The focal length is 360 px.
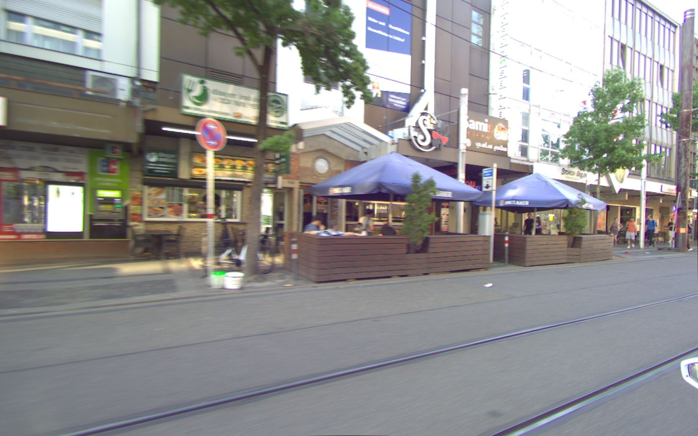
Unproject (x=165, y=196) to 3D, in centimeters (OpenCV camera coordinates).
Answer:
(-587, -72, 1127)

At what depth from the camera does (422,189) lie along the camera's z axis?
9.27 meters

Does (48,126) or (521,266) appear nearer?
(48,126)

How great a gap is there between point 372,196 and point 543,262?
6.31 metres

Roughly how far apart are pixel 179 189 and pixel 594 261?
47.9 ft

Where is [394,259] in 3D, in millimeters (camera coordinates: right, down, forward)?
(1082, 949, 9021)

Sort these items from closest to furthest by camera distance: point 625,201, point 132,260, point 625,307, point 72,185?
point 625,307 < point 132,260 < point 72,185 < point 625,201

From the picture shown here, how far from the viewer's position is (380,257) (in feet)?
28.8

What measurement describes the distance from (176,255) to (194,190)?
4.99 metres

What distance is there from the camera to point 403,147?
12.5m

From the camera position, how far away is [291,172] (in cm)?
1289

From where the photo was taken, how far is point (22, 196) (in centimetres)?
1351

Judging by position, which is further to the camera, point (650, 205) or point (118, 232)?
point (650, 205)

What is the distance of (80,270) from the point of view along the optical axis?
7.98 metres

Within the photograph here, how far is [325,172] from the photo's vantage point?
13793mm

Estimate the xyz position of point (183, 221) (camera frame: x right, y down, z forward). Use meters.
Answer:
(-5.34, 0.04, 11.39)

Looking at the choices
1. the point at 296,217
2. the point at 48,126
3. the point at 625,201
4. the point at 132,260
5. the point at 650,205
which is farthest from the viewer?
the point at 650,205

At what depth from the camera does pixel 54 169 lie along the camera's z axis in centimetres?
964

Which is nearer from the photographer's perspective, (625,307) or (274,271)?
(625,307)

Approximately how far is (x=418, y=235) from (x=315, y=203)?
6.27m

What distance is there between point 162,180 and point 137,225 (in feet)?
4.85

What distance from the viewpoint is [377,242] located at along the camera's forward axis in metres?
8.68

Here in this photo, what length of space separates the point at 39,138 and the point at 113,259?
3.77 meters
